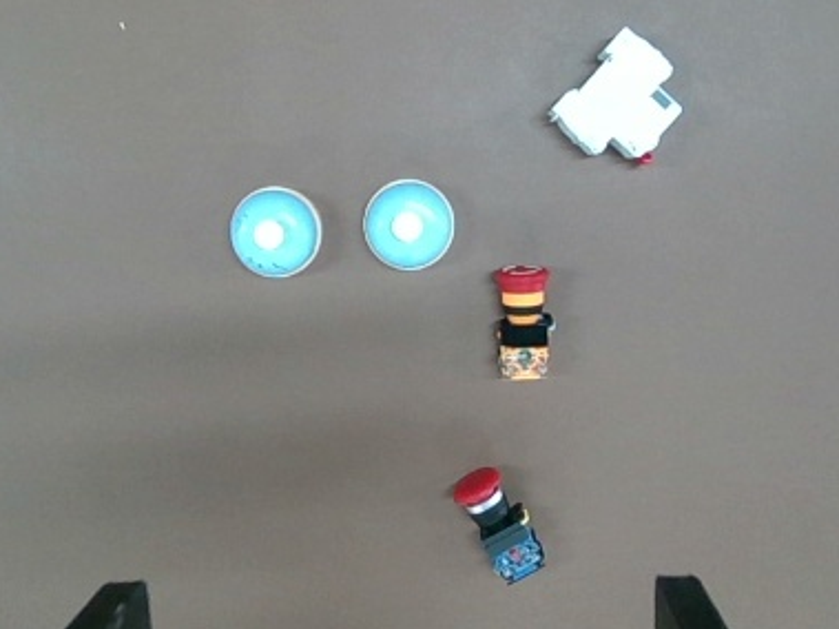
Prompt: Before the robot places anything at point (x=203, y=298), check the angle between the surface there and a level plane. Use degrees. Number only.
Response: 0

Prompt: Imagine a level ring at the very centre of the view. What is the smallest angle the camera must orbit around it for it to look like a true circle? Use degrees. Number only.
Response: 9

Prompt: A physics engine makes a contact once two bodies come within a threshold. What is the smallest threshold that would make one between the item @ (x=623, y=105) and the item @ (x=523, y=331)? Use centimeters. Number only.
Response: 8

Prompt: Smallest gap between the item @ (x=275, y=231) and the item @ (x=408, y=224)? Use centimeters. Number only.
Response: 3

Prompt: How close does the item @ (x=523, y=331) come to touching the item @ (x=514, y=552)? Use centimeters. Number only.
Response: 7

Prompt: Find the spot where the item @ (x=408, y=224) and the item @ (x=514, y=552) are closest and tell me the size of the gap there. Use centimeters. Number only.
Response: 15

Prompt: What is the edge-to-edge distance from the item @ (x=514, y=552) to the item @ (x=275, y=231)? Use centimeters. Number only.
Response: 19

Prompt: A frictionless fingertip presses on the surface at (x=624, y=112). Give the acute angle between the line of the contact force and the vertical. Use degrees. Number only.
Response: 1

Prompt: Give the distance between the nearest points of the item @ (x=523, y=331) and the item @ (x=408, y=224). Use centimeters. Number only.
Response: 4

